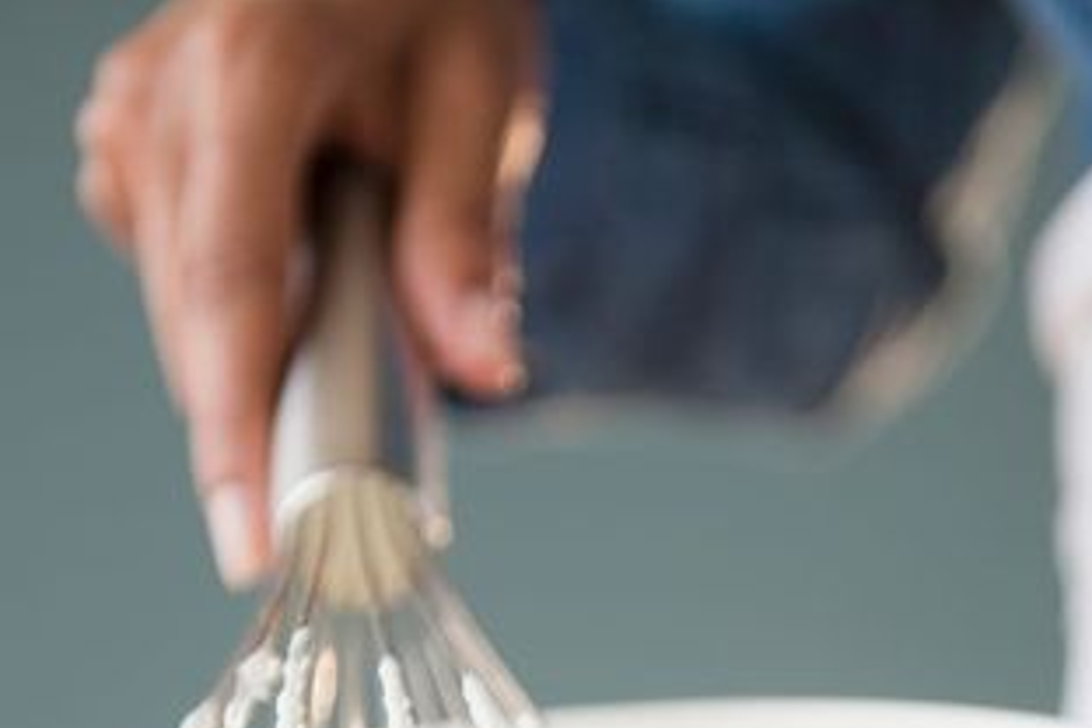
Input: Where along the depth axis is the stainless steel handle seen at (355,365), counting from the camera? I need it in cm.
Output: approx. 84.7 centimeters
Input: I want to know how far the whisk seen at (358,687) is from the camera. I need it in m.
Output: approx. 0.786 meters
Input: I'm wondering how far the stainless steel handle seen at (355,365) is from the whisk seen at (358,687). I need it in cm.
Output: approx. 8.0 centimeters
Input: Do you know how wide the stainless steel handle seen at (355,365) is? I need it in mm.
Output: approx. 20 millimeters
